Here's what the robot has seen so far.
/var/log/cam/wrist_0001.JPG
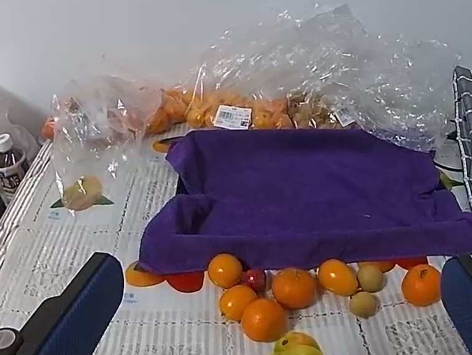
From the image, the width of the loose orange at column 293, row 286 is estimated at four centimetres.
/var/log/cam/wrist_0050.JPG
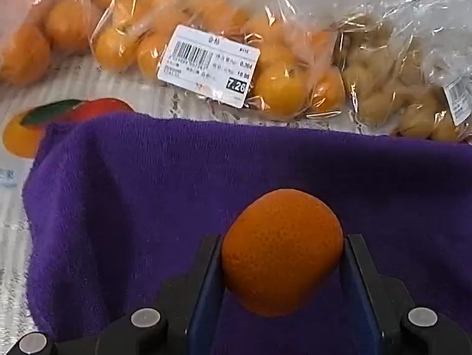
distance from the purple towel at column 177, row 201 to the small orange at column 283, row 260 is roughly nine centimetres
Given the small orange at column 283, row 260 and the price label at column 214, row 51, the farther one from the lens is the price label.
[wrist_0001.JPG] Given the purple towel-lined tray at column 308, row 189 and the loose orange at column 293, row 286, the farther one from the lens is the purple towel-lined tray.
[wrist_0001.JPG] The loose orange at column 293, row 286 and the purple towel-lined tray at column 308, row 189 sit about eighteen centimetres from each other.
